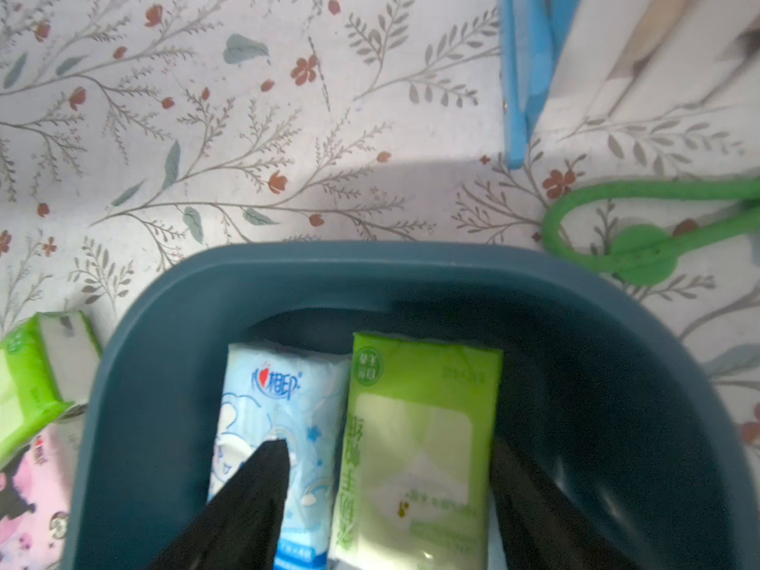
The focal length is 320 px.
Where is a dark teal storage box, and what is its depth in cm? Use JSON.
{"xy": [609, 404], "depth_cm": 9.2}
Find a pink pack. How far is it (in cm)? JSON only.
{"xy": [10, 521], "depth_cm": 14.5}
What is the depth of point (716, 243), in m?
0.12
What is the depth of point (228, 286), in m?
0.10
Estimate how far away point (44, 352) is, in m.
0.16
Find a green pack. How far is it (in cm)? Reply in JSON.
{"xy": [409, 517], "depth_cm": 9.8}
